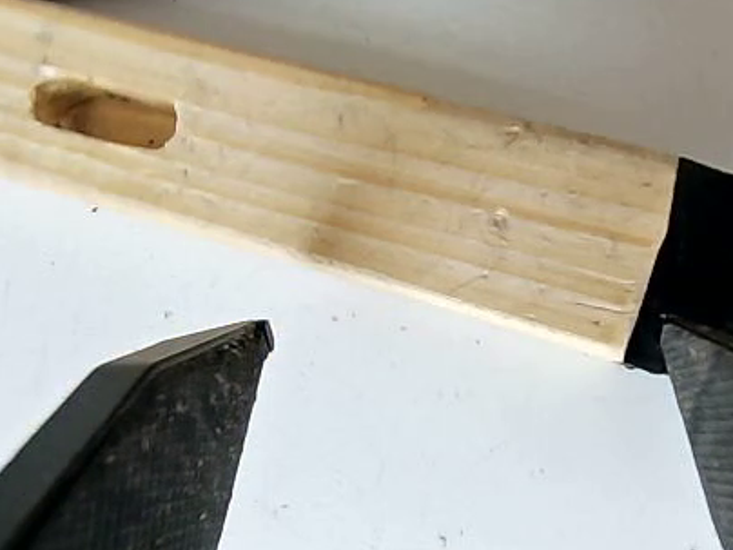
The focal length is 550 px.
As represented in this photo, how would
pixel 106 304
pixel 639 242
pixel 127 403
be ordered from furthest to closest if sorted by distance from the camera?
pixel 106 304 → pixel 639 242 → pixel 127 403

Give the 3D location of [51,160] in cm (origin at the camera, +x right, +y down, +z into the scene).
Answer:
(-7.0, -2.6, 13.8)

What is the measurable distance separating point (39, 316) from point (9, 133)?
0.144ft

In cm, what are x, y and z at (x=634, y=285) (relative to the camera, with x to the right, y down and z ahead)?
(4.9, 0.2, 9.5)

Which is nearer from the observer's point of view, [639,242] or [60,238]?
[639,242]

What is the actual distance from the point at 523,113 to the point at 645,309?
5.5 centimetres

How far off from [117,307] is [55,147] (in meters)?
0.038

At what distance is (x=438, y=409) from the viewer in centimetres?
11.9

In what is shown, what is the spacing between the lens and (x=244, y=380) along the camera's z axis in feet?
0.313

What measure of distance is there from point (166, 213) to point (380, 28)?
66 mm

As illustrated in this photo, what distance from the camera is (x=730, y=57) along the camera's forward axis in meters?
0.113

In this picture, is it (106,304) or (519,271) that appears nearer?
(519,271)

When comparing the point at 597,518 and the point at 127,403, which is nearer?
the point at 127,403

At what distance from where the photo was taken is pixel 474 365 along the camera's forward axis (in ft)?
0.387

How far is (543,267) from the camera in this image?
10.0 cm

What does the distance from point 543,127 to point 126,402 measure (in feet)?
0.275

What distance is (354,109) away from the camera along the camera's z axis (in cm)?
11.6

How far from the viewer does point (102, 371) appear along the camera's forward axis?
7.4 centimetres

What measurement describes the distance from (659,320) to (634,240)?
1.5cm

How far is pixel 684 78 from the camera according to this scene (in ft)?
0.376

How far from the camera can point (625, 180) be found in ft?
0.322

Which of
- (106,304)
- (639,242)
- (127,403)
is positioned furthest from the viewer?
(106,304)

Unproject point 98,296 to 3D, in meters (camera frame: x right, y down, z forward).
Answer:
(-0.065, 0.006, 0.146)
